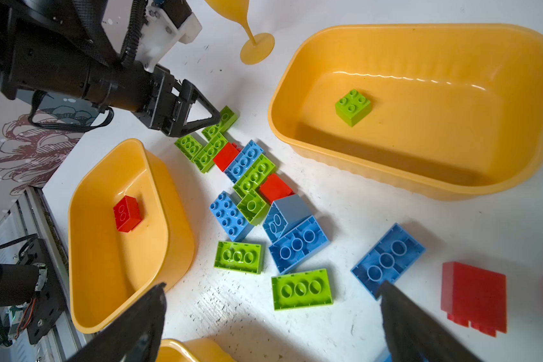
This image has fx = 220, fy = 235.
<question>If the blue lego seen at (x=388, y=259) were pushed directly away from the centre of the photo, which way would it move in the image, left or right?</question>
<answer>Right</answer>
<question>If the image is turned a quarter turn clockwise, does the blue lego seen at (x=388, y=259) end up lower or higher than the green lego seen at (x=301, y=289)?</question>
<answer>Lower</answer>
